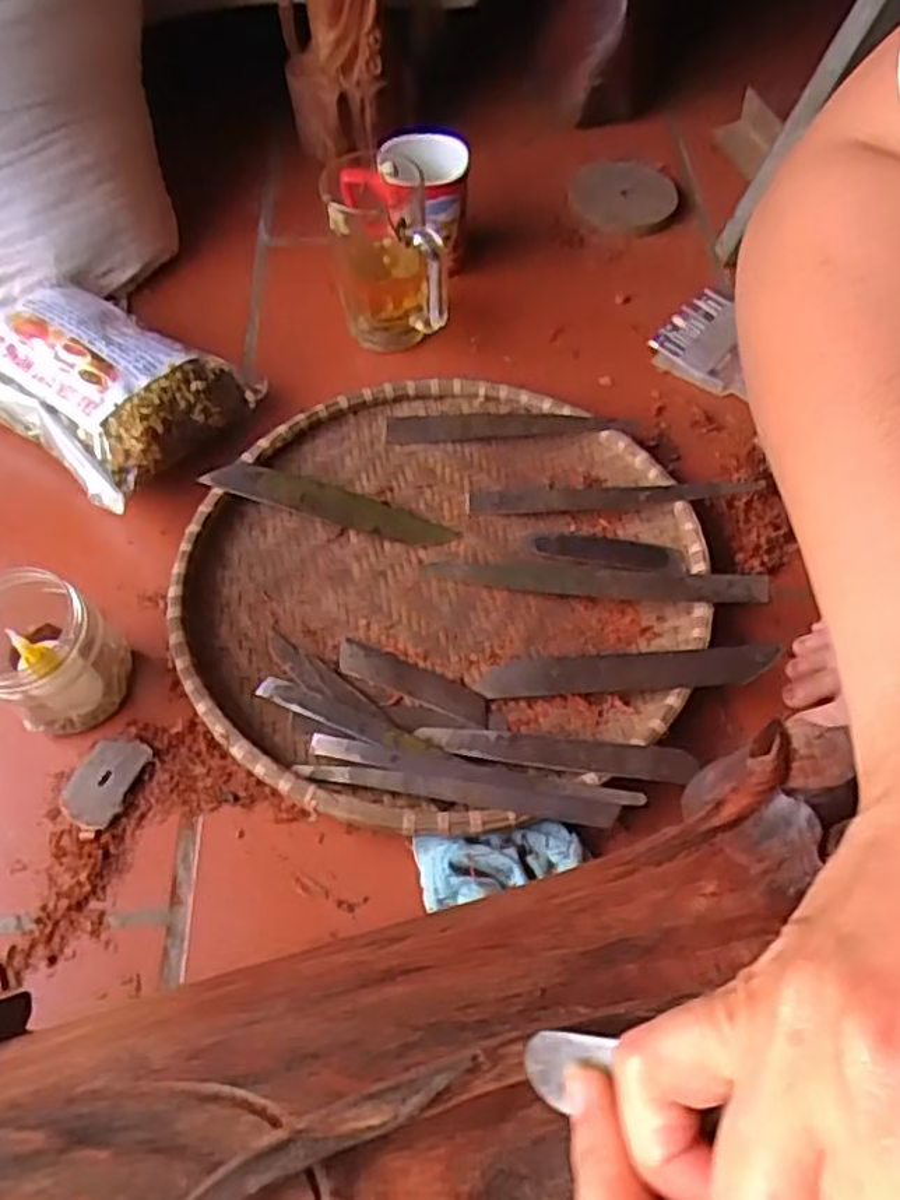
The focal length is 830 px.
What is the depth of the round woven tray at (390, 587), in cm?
54.6
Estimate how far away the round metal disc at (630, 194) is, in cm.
75.7
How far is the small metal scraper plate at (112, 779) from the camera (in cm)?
49.2
